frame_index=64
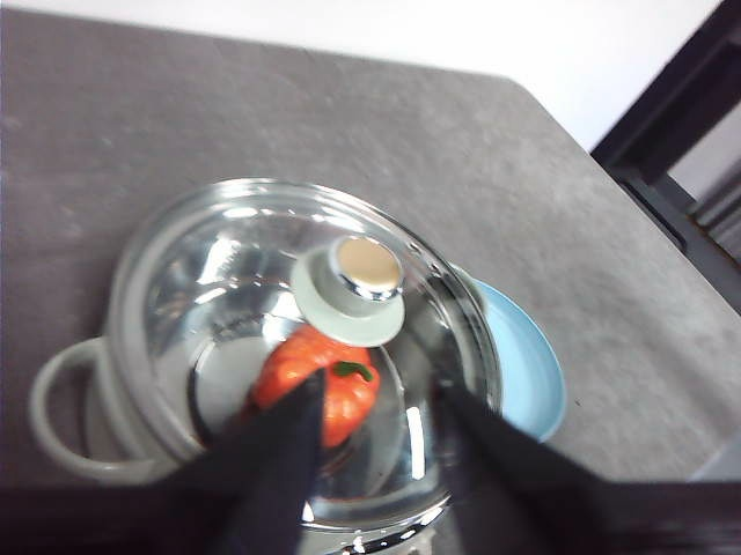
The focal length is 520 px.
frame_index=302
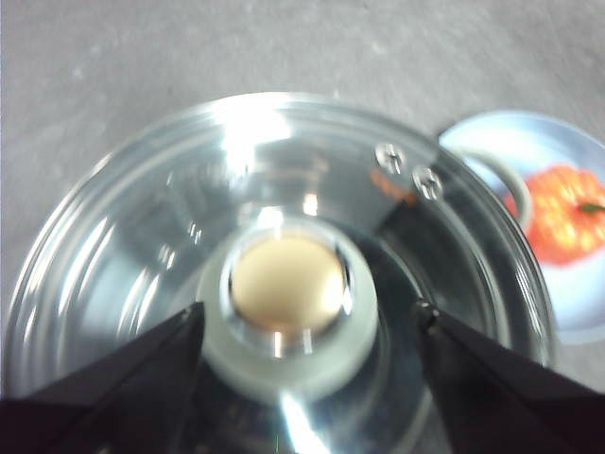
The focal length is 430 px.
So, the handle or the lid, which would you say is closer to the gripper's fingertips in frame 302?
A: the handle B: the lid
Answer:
B
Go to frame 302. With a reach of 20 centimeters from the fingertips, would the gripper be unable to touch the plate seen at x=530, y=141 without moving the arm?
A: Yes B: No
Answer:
A
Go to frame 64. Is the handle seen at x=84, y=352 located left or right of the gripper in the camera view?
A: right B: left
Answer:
B
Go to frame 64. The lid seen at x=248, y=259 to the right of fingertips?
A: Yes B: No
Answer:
B
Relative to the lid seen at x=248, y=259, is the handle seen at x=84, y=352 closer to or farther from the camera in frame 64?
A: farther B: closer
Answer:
B
